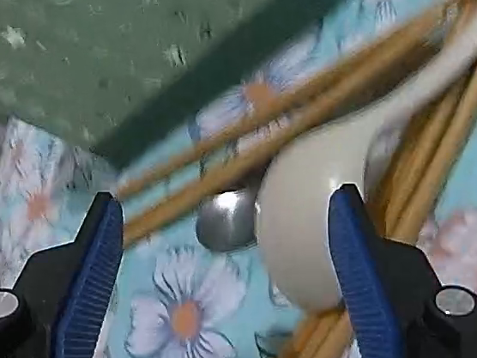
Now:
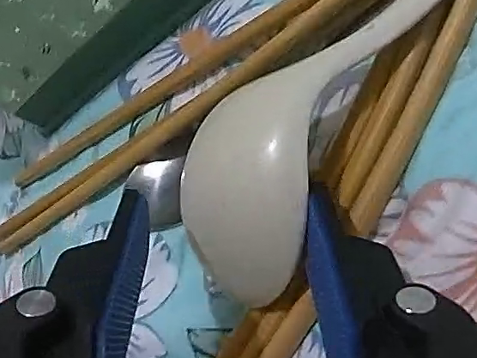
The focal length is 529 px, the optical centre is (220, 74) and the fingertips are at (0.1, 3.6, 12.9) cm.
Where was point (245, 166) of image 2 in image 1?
[309, 198]
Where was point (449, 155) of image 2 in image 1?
[470, 189]
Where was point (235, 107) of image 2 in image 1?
[299, 149]
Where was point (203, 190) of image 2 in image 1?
[273, 217]
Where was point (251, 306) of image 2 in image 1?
[310, 313]
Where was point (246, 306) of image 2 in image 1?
[306, 313]
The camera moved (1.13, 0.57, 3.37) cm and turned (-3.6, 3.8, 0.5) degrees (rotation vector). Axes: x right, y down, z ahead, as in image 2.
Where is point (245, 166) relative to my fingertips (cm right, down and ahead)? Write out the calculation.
Match in image 1: (309, 198)
Lens distortion: too large to triangulate
Estimated depth ≈ 11.1 cm
Right of the camera = (x - centre x) · depth / focal length = (245 - 220) · 11.1 / 529 = 0.5 cm
Down from the camera = (y - centre y) · depth / focal length = (166 - 74) · 11.1 / 529 = 1.9 cm
From the fingertips = (right, down, depth) - fingertips = (0.5, 1.9, 11.1) - (0.1, 3.6, 12.9) = (0.4, -1.7, -1.8) cm
Between the fingers? no
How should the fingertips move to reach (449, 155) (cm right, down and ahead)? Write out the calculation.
Match in image 1: (470, 189)
Lens distortion: too large to triangulate
Estimated depth ≈ 11.6 cm
Right of the camera ≈ 5.4 cm
Down from the camera ≈ 1.9 cm
From the fingertips = (right, down, depth) - fingertips = (5.4, 1.9, 11.6) - (0.1, 3.6, 12.9) = (5.3, -1.7, -1.3) cm
Between the fingers? no
